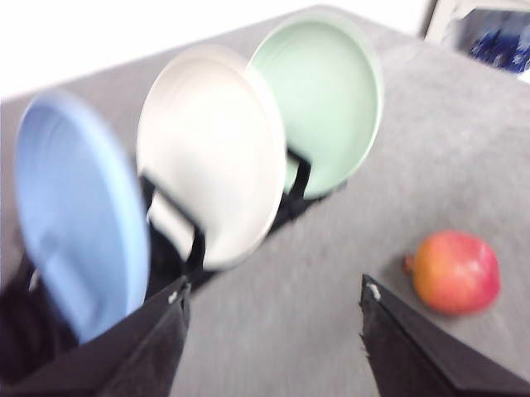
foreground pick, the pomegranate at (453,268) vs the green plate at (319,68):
pomegranate
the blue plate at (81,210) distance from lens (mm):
341
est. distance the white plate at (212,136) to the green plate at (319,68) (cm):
16.3
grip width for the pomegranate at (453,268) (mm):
81
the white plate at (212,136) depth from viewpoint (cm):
39.3
